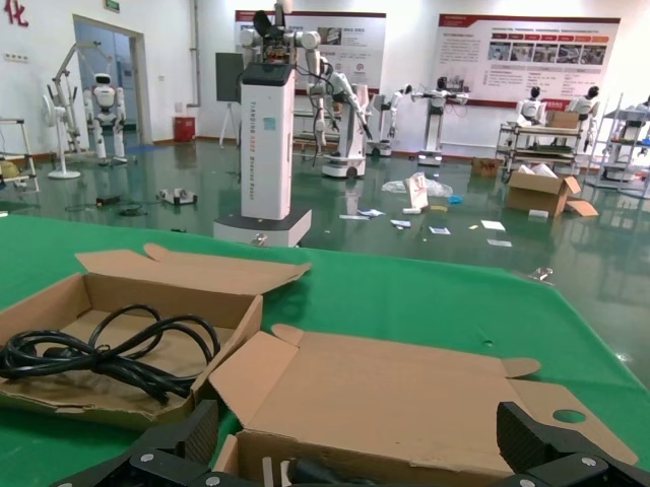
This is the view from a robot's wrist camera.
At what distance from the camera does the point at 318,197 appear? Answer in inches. Measured from the camera, the point at 318,197 is 186.8 inches away.
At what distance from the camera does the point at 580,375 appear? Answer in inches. Measured from the camera, the point at 580,375 is 18.2 inches away.
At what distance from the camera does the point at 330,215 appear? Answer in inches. Measured from the camera, the point at 330,215 is 161.0 inches away.
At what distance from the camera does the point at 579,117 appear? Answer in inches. Measured from the camera, the point at 579,117 is 231.7 inches away.
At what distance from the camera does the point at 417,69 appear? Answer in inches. Measured from the camera, the point at 417,69 is 263.1 inches away.
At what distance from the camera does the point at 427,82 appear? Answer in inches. Measured from the camera, the point at 427,82 is 264.5 inches away.
